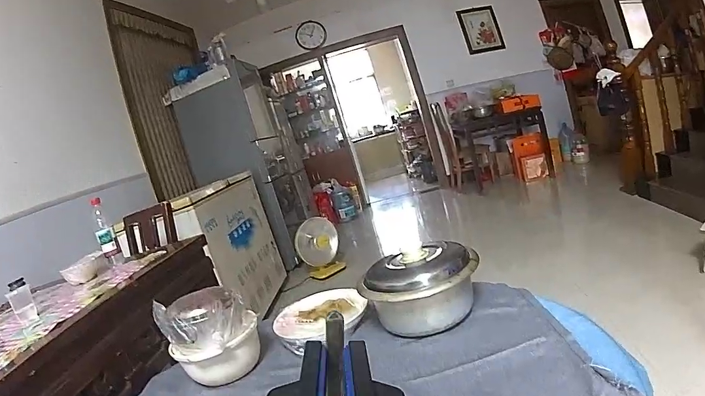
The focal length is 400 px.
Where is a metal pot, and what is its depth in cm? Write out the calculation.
Location: (418, 291)
Edges: (375, 307), (471, 275)
Size in the image = sqrt((471 - 375)^2 + (307 - 275)^2) = 101 px
True size: about 17.0 cm
Distance from the camera = focal length * true size / size in the image = 400 * 17.0 / 101 = 67.3 cm
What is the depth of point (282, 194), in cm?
337.8
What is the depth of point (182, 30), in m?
3.566
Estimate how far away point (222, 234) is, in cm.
216.7
